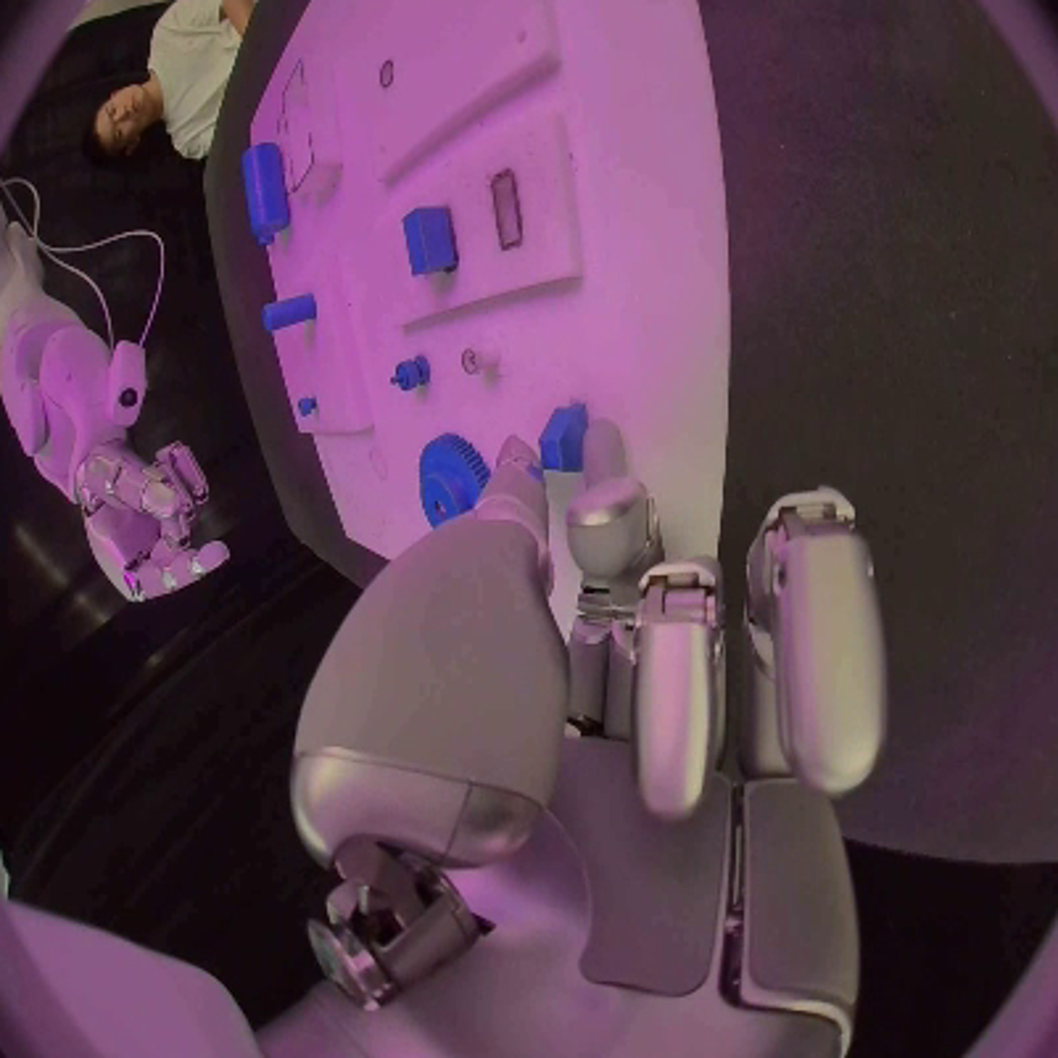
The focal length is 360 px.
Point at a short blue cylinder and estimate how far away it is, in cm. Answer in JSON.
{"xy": [270, 201], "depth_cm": 18.8}
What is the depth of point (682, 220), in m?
0.098
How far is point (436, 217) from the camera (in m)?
0.128
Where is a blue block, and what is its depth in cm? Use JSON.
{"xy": [428, 233], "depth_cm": 12.8}
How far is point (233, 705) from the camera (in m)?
0.566
